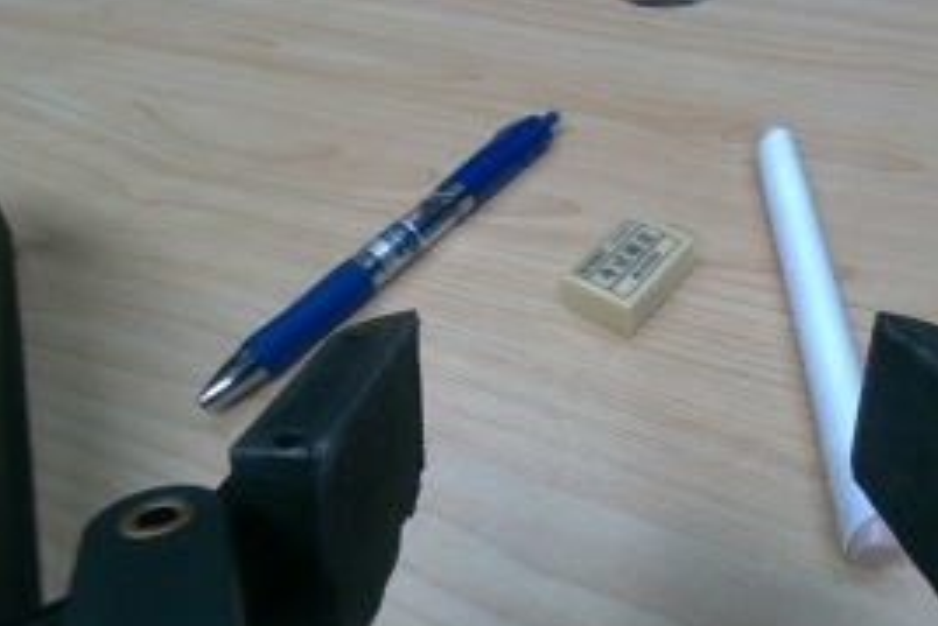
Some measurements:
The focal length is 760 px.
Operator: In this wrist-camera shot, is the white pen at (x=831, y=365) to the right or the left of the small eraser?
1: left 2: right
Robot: 2
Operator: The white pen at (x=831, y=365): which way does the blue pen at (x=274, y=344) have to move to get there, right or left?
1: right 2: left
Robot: 1
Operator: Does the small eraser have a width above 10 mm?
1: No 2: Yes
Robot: 2
